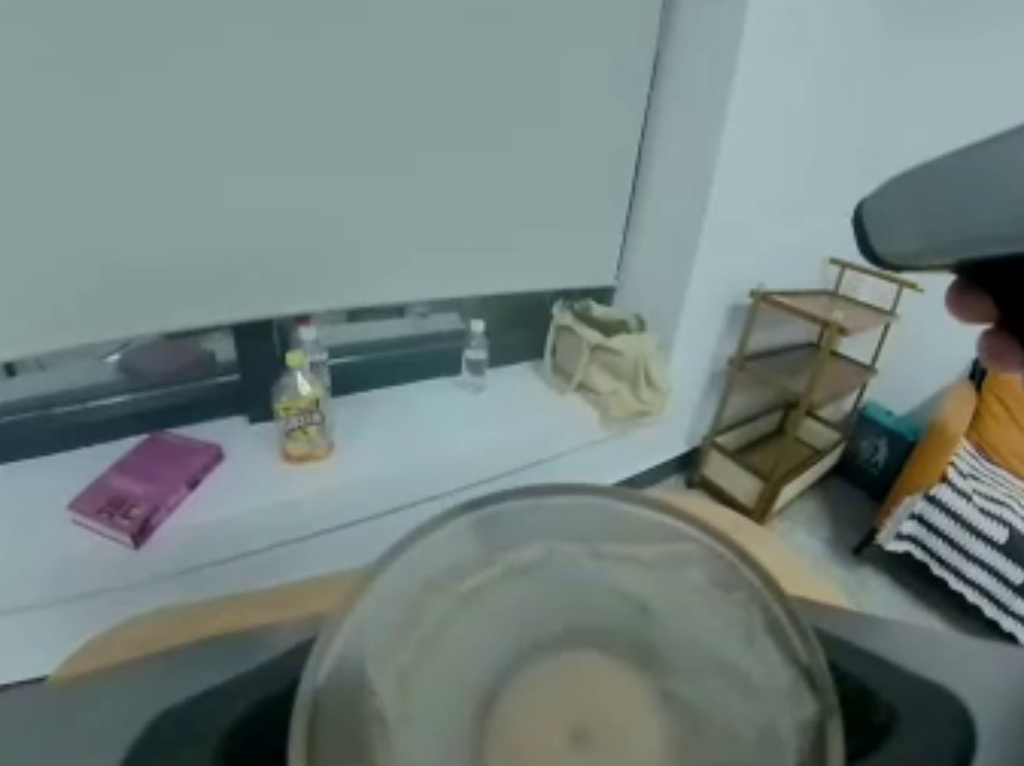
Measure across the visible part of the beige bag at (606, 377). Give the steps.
Physical size ~ 28.0 cm
Edge pixels: (606, 308), (606, 417)
Apparent size = 417 - 308 = 109 px
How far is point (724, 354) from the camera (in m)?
1.38
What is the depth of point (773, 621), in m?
0.08
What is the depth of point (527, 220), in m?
0.97
